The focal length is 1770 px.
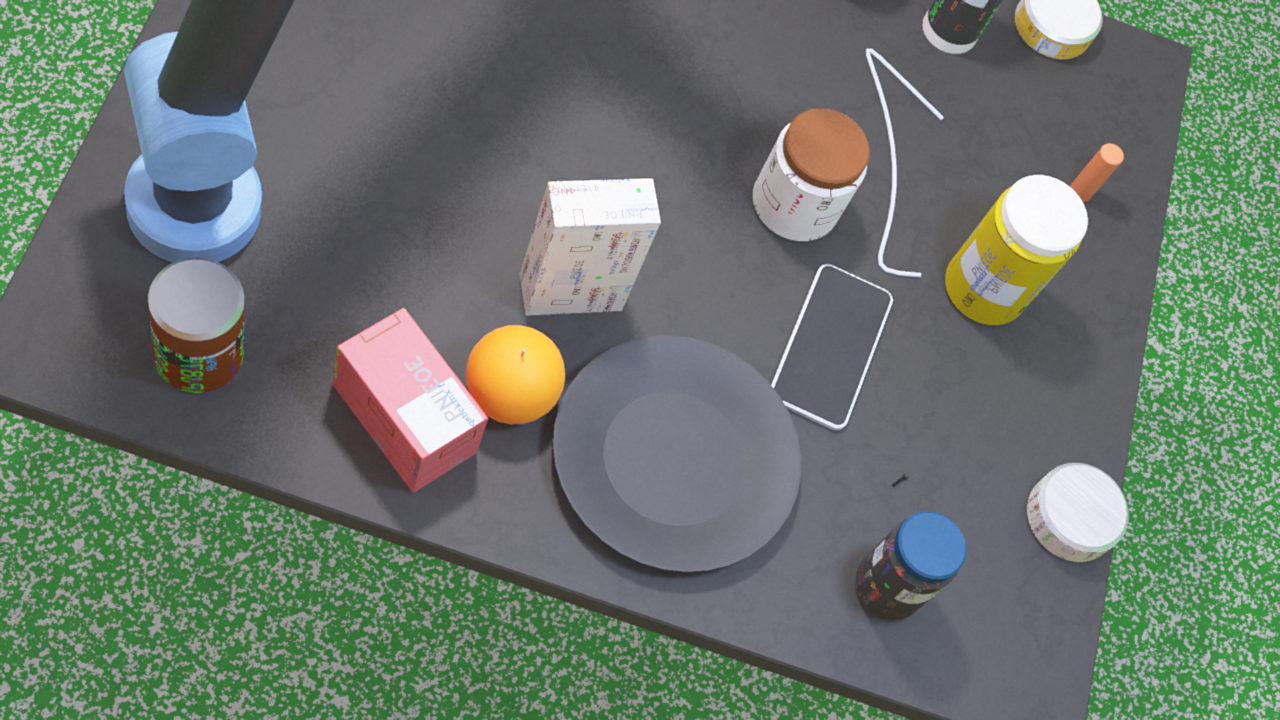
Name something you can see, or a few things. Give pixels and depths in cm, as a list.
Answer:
- plate (677, 453): 154.5 cm

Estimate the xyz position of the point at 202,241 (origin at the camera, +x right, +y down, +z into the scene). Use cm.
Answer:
(-37.2, -10.1, 150.3)

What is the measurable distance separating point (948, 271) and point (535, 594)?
84.4cm

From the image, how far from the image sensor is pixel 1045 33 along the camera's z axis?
179.9 centimetres

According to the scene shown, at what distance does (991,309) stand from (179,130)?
748mm

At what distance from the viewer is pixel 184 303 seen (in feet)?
4.575

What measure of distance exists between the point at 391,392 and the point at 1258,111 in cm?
194.7

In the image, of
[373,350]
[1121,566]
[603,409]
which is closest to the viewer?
[373,350]

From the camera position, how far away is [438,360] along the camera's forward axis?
4.773ft

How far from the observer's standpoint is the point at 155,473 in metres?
2.253

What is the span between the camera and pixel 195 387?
1.467 metres

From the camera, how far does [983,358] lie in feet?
5.435

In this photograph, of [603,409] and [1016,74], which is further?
[1016,74]

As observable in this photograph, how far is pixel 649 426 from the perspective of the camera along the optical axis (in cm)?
155.1

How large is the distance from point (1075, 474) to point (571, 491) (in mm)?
457

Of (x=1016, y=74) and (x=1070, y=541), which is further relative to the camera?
(x=1016, y=74)

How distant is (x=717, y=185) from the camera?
1.677 m

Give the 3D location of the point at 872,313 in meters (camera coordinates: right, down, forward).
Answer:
(0.216, -0.043, 1.643)
